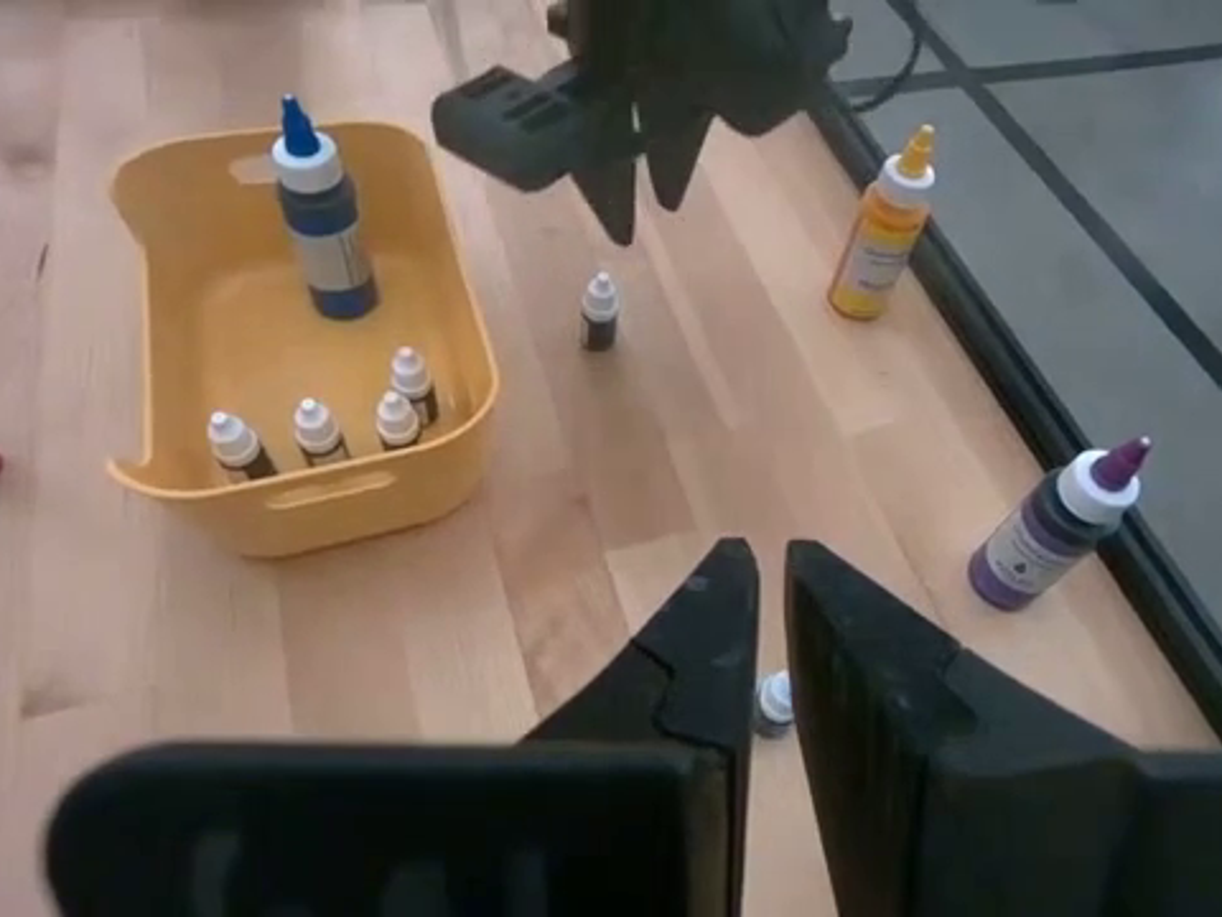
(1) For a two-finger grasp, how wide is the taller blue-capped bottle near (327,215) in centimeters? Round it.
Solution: 3
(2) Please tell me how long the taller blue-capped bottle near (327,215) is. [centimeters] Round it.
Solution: 11
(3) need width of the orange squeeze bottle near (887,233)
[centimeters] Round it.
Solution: 4
